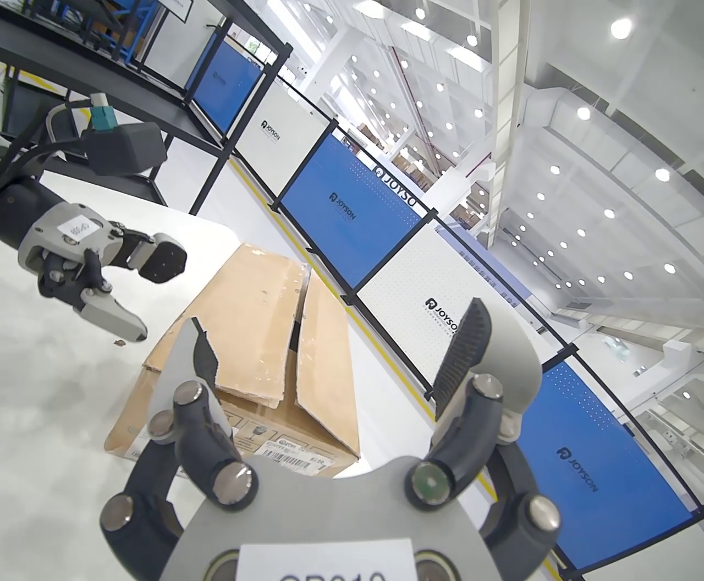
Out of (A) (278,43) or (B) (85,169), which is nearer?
(A) (278,43)

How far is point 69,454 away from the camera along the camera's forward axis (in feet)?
0.833

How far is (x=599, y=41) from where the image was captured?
3.785 metres

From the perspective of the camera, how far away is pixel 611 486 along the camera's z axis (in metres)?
1.726

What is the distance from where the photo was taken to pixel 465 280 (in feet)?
7.064

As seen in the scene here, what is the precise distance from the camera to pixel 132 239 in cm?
26.9

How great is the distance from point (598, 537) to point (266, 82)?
338.1 centimetres

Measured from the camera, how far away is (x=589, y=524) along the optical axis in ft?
5.811

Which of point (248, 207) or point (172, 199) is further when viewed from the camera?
point (248, 207)

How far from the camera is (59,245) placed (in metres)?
0.196

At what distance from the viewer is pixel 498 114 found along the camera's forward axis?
5.062 m

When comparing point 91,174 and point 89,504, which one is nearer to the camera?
point 89,504

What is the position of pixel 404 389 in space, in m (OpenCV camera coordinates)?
(0.485, 0.834, 2.206)

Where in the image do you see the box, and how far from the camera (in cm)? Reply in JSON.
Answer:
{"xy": [264, 319], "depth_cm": 34.6}

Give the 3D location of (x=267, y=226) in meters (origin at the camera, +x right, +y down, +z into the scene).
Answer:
(-0.717, -0.560, 2.383)

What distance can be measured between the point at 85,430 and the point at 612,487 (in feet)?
9.649

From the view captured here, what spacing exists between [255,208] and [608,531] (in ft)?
12.579

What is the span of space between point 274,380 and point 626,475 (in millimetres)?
2792
